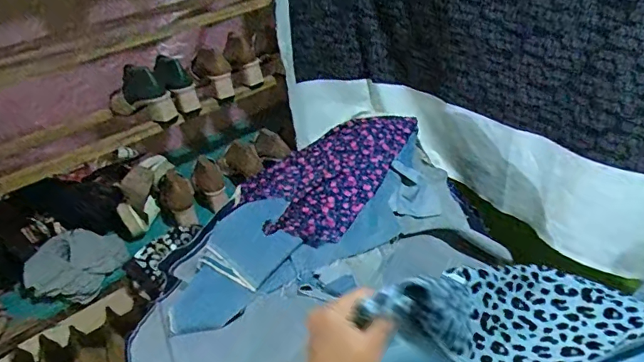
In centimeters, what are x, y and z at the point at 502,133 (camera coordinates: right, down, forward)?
(41.7, -11.1, 108.2)

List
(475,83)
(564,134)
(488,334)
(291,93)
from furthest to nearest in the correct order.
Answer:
(291,93)
(475,83)
(564,134)
(488,334)

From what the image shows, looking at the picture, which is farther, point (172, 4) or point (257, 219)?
point (172, 4)

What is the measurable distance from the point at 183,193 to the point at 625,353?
987mm

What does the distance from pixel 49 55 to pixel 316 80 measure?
65.4 centimetres

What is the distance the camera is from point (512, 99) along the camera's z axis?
3.340 feet

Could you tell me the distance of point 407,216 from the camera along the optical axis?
907 mm

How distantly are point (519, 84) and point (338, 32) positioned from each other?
1.758 feet

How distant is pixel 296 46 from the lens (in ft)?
4.15

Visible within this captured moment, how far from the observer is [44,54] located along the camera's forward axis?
101.6 centimetres

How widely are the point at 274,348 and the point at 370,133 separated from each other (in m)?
0.49

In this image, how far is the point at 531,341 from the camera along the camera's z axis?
69.6cm

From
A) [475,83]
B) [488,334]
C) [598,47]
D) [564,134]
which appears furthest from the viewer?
[475,83]

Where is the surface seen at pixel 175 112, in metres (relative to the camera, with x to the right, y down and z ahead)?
(-0.361, -0.169, 1.152)

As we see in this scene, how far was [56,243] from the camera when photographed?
1.10 m

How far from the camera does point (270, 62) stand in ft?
4.41

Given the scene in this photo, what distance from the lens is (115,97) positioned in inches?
51.59

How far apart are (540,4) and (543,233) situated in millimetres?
479

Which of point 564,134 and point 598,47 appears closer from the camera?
point 598,47

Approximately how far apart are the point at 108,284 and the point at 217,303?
37.6 centimetres

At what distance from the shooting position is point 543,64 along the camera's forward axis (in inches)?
36.47

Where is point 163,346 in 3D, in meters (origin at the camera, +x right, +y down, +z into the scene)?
(-0.300, 0.315, 0.889)

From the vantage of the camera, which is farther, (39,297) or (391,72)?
(391,72)
